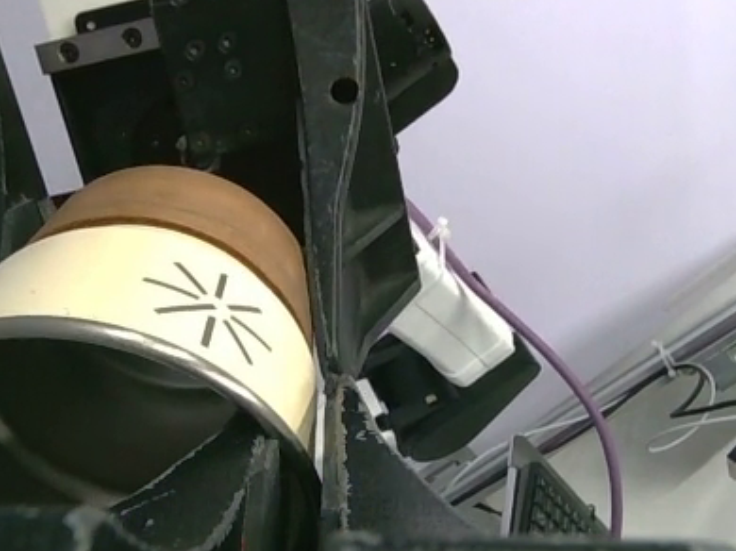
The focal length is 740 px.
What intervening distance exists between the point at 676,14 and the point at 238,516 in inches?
32.85

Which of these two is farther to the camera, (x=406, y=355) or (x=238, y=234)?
(x=406, y=355)

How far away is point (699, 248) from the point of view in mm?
851

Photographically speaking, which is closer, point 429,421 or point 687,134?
point 429,421

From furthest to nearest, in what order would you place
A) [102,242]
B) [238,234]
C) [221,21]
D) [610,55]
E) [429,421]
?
1. [610,55]
2. [429,421]
3. [221,21]
4. [238,234]
5. [102,242]

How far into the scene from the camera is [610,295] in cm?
86.3

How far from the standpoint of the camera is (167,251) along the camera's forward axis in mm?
120

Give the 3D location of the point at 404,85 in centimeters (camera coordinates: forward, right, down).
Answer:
(31.0, 1.5, -7.8)

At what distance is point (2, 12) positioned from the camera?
760mm

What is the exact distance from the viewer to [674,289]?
86.3cm

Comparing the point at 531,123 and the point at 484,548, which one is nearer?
the point at 484,548

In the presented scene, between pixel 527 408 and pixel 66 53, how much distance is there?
0.74m

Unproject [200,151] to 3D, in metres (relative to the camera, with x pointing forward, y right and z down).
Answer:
(0.222, -0.050, -0.037)

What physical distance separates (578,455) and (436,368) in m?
0.46

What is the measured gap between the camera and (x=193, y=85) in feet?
0.71

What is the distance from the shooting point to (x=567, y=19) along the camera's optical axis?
0.78 meters

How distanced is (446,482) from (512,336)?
1.327ft

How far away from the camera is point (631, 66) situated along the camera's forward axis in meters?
0.80

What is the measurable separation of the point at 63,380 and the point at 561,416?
2.430 ft

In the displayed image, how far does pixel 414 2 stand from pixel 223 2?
0.324 feet

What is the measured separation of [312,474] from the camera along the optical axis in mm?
92

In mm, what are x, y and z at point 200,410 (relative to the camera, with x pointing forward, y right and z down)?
(161, -37, 30)

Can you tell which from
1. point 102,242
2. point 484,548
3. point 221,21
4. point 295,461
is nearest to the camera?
point 484,548
